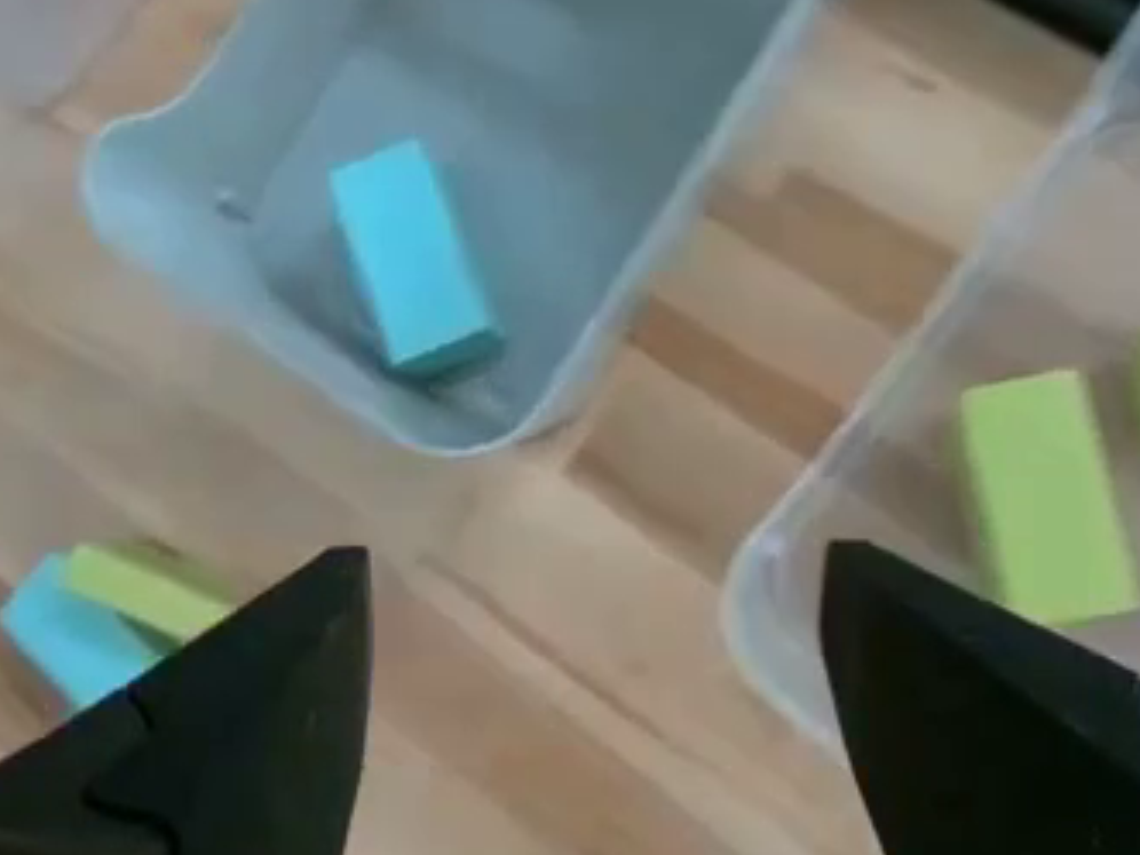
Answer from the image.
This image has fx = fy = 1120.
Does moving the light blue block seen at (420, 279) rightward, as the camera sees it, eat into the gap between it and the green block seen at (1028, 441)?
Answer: Yes
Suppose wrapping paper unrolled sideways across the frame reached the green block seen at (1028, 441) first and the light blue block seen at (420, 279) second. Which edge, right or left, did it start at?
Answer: Right
